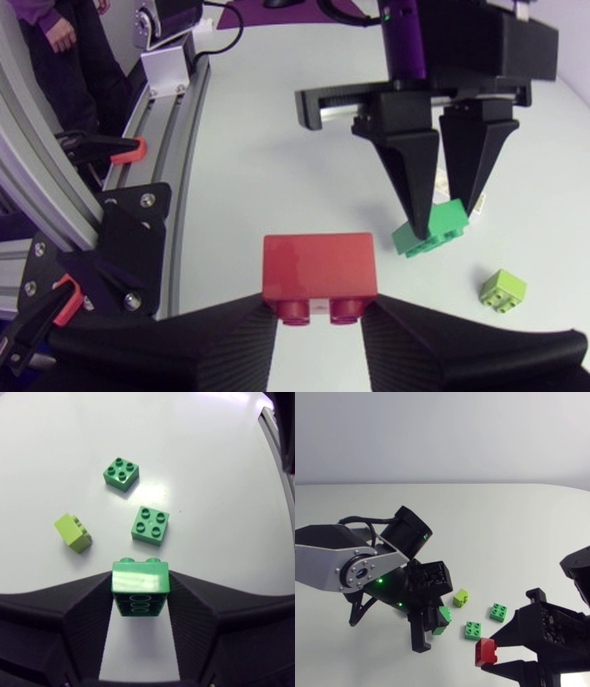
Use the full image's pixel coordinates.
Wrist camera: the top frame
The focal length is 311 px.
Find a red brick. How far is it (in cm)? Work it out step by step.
Pixel: (318, 275)
Opposite edges: (262, 281), (375, 277)
Apparent size = √((375 - 262)² + (281 - 277)²) = 113 px
Actual size ≈ 3.3 cm
Depth = focal length × actual size / apparent size = 311 × 3.3 / 113 = 9.1 cm
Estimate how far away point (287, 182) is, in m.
0.311
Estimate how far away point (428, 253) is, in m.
0.274
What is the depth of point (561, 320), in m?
0.235
